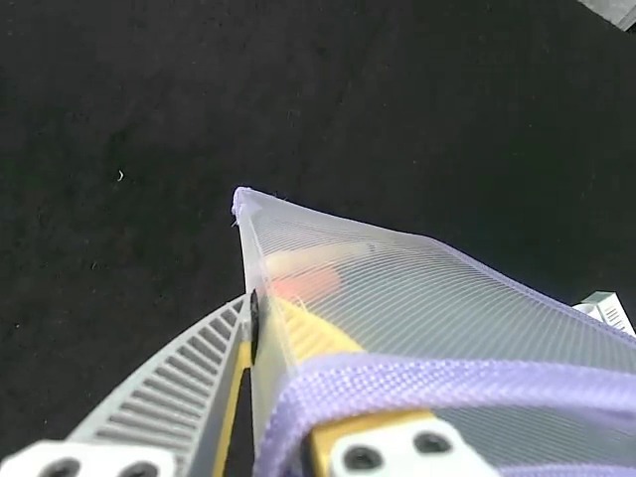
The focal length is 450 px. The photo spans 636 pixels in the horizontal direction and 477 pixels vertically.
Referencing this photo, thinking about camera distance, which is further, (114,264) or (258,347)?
(114,264)

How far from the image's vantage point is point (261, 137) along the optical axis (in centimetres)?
25.4

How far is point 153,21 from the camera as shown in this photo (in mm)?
246

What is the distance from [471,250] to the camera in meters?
0.27

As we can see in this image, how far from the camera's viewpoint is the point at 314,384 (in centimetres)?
8.4

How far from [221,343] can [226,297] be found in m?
0.15

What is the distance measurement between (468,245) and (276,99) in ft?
0.46

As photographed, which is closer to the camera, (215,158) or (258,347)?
(258,347)

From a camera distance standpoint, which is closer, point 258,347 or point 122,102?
point 258,347

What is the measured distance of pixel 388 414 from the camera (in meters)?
0.08

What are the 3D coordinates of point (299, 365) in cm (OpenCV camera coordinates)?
(-0.2, 2.7, 9.1)

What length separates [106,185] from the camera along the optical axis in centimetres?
24.7

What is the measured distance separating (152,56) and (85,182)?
0.254ft

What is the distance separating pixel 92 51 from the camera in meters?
0.24

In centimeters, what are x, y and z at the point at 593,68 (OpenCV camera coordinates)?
(17.2, -9.9, 27.1)

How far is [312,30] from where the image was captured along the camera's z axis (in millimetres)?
254

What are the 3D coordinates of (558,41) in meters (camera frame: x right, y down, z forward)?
(0.149, -0.113, 0.268)

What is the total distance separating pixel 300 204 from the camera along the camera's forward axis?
0.846 feet

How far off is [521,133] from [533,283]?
90 millimetres

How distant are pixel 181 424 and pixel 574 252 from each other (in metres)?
0.27

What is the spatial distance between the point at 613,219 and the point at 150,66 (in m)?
0.29
